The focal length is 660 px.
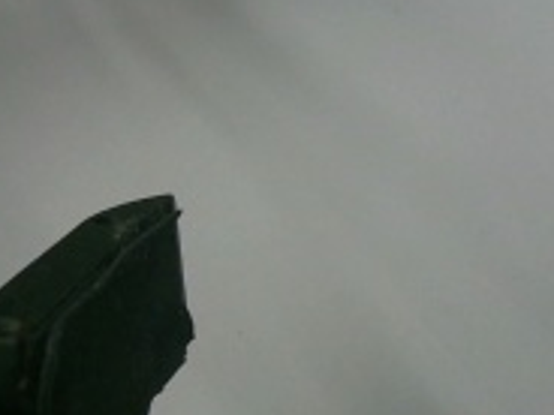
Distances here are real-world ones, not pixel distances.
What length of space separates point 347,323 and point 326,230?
3.2 cm

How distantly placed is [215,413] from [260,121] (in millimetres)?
103

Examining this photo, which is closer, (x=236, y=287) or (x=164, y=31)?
(x=236, y=287)

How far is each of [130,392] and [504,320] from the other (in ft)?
0.406

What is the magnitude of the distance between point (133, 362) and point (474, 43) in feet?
0.650

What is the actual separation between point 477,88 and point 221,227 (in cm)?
9.9

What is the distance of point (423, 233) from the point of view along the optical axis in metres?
0.192

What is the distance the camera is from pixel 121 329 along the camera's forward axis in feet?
0.228

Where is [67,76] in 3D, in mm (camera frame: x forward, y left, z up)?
(277, 81, 52)

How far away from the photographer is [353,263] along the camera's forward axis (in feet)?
0.632

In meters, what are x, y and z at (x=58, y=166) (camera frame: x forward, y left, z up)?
(0.248, 0.075, 0.015)

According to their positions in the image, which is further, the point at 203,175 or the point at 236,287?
the point at 203,175

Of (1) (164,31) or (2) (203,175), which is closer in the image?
(2) (203,175)

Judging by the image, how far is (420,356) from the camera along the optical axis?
17.1 centimetres

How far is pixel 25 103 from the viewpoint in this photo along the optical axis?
27.3cm

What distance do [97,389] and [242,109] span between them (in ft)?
0.601

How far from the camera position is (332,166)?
0.709 ft

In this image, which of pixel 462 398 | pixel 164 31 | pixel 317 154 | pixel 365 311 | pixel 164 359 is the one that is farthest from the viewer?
pixel 164 31

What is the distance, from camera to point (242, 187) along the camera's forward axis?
0.220 meters

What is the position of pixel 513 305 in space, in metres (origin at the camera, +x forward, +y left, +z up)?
(0.171, -0.064, -0.027)

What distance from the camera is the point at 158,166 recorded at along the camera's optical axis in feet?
0.774

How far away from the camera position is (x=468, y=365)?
0.165 m

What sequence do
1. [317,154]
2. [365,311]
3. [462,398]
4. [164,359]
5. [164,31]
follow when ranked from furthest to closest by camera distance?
[164,31]
[317,154]
[365,311]
[462,398]
[164,359]
